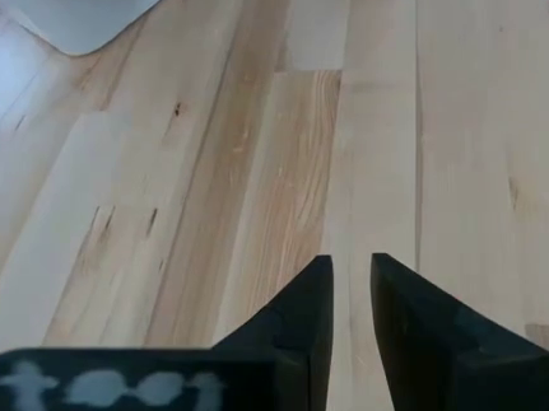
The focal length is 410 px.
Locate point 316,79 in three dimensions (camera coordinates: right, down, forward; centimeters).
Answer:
(2.6, -7.7, 24.9)

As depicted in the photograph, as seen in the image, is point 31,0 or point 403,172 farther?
point 31,0

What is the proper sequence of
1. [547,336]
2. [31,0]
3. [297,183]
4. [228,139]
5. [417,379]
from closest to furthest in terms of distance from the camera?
[417,379], [547,336], [297,183], [228,139], [31,0]

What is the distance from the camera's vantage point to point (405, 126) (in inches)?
8.50

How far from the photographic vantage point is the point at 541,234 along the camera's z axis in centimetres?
17.0

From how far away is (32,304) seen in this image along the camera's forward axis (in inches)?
8.84

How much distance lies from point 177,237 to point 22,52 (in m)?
0.235

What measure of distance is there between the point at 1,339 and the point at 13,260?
4.4 centimetres

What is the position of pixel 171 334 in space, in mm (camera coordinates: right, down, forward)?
(-47, 59, 197)

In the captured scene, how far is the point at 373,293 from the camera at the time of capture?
0.322 ft

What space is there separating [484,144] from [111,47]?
0.270 metres

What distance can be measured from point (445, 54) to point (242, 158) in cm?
13.4

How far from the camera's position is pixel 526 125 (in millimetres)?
197

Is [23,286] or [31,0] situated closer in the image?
[23,286]

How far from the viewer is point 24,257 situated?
0.789ft

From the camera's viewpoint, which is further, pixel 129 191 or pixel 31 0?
pixel 31 0

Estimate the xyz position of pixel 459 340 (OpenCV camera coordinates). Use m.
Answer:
(0.028, 0.021, 0.061)

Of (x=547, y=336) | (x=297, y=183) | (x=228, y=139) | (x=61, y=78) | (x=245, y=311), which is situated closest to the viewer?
(x=547, y=336)

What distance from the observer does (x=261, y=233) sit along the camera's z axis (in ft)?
0.683

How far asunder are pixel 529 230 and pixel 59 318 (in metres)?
0.228

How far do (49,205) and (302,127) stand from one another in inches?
6.12

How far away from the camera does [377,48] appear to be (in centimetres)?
24.9

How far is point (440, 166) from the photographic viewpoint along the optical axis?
0.199m
